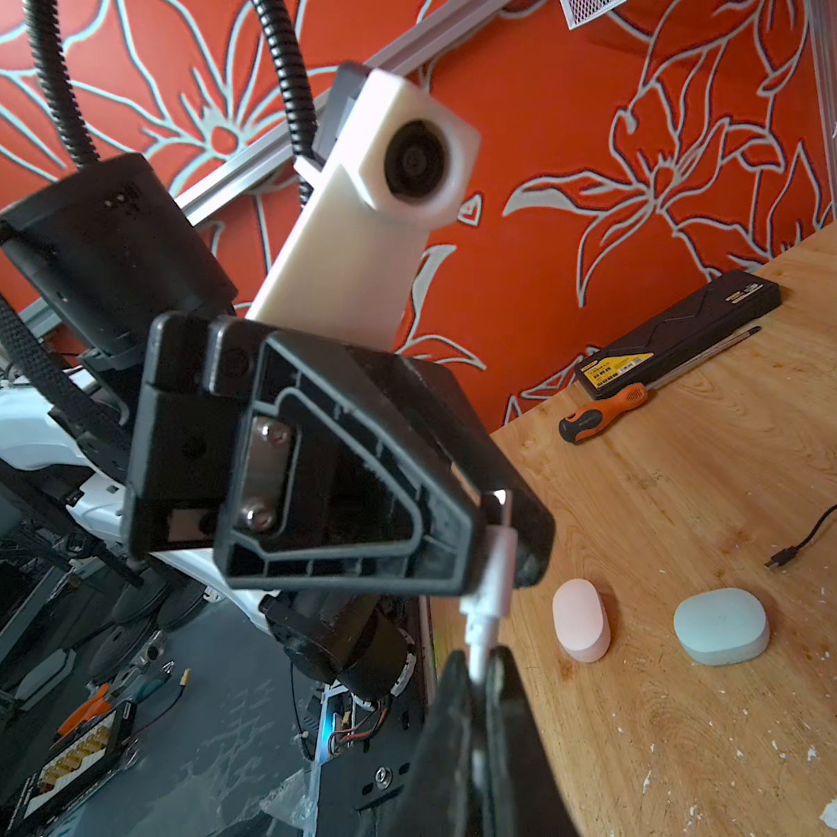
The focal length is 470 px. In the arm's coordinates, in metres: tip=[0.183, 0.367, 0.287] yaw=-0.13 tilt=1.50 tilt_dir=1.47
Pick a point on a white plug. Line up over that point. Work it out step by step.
White plug: at (490, 602)
Going straight down, the gripper lands at: (484, 675)
Error right in the picture ≈ 0.007 m
Error up in the picture ≈ 0.006 m
Picture right, in the arm's axes = (cos(yaw), sin(yaw)) = (cos(-0.13), sin(-0.13)) = (0.992, -0.130)
Picture up, in the arm's axes = (-sin(yaw), cos(yaw)) = (0.130, 0.992)
Move = error right × picture right + error up × picture up = 0.007 × (0.992, -0.130) + 0.006 × (0.130, 0.992) = (0.008, 0.005) m
Goal = tip + move = (0.183, 0.367) + (0.008, 0.005) = (0.191, 0.372) m
Length of the move = √(0.008² + 0.005²) = 0.009 m
Lined up already (within 0.02 m)? 0.009 < 0.02, so yes
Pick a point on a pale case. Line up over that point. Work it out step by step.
Pale case: at (721, 626)
Going straight down, the gripper lands at: (484, 675)
Error right in the picture ≈ 0.059 m
Error up in the picture ≈ 0.150 m
Picture right, in the arm's axes = (cos(yaw), sin(yaw)) = (cos(-0.13), sin(-0.13)) = (0.992, -0.130)
Picture up, in the arm's axes = (-sin(yaw), cos(yaw)) = (0.130, 0.992)
Move = error right × picture right + error up × picture up = 0.059 × (0.992, -0.130) + 0.150 × (0.130, 0.992) = (0.078, 0.141) m
Goal = tip + move = (0.183, 0.367) + (0.078, 0.141) = (0.261, 0.508) m
Length of the move = √(0.078² + 0.141²) = 0.161 m
Lined up already (within 0.02 m)? 0.161 ≥ 0.02, so no
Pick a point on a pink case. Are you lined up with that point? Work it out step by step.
Pink case: at (582, 620)
Going straight down, the gripper lands at: (484, 675)
Error right in the picture ≈ -0.035 m, after correcting for the viewing angle (in raw pixels, the point is right of the landing spot)
Error up in the picture ≈ 0.185 m
Picture right, in the arm's axes = (cos(yaw), sin(yaw)) = (cos(-0.13), sin(-0.13)) = (0.992, -0.130)
Picture up, in the arm's axes = (-sin(yaw), cos(yaw)) = (0.130, 0.992)
Move = error right × picture right + error up × picture up = -0.035 × (0.992, -0.130) + 0.185 × (0.130, 0.992) = (-0.011, 0.188) m
Goal = tip + move = (0.183, 0.367) + (-0.011, 0.188) = (0.172, 0.555) m
Length of the move = √((-0.011)² + 0.188²) = 0.188 m
Lined up (within 0.02 m)? 0.188 ≥ 0.02, so no
